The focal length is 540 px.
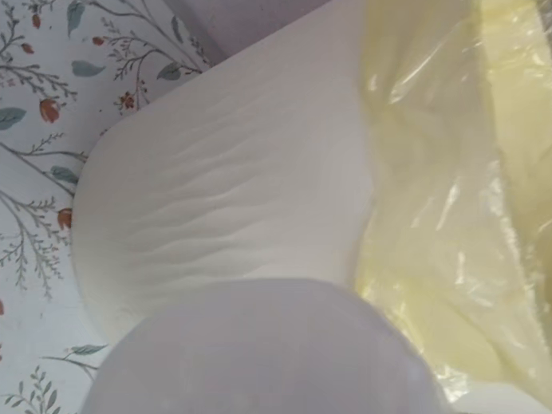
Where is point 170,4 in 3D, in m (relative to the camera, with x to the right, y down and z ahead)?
(-0.102, -0.182, 0.516)

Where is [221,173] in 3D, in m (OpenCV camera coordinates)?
(-0.030, -0.017, 0.291)

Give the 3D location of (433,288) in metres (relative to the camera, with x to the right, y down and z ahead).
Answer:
(0.064, 0.031, 0.218)

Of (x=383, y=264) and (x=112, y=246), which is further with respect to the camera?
(x=112, y=246)

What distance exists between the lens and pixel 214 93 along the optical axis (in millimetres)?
325

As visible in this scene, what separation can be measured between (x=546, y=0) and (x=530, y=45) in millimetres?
31

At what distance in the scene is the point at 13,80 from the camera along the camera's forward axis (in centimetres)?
37.5

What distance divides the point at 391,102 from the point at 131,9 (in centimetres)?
32.8

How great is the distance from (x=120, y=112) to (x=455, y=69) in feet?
1.021

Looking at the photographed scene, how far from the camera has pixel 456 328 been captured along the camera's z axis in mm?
222

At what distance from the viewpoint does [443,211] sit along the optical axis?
20.5 centimetres

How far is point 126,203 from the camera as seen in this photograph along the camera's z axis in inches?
13.64

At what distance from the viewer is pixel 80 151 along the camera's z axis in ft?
1.339

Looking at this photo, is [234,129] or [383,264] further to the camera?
[234,129]

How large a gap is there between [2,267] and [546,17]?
1.308ft

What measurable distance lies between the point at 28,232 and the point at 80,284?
0.049 m

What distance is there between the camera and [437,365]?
9.30 inches

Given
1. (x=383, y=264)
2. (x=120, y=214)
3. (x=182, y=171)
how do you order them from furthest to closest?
(x=120, y=214) → (x=182, y=171) → (x=383, y=264)

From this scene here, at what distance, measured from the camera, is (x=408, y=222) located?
0.707ft

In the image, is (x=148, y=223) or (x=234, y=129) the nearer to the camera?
(x=234, y=129)

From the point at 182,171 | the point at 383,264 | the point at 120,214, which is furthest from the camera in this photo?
the point at 120,214

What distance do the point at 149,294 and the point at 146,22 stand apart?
0.841ft

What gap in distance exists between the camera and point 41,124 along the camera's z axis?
386 millimetres
